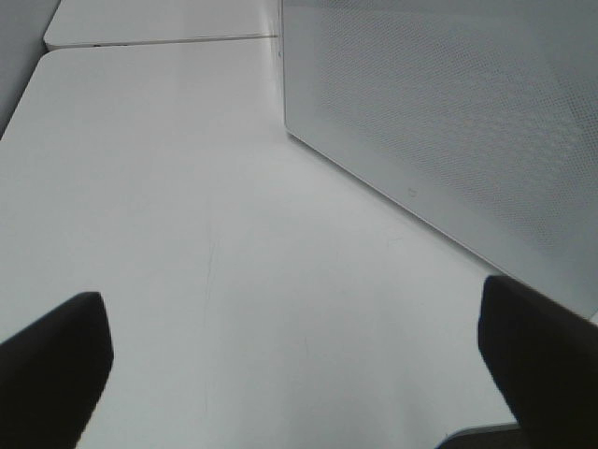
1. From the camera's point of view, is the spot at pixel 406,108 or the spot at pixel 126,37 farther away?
spot at pixel 126,37
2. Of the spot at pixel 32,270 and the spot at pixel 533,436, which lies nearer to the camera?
spot at pixel 533,436
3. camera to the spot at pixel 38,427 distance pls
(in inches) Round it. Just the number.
4
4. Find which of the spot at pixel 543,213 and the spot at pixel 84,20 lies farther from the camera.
spot at pixel 84,20
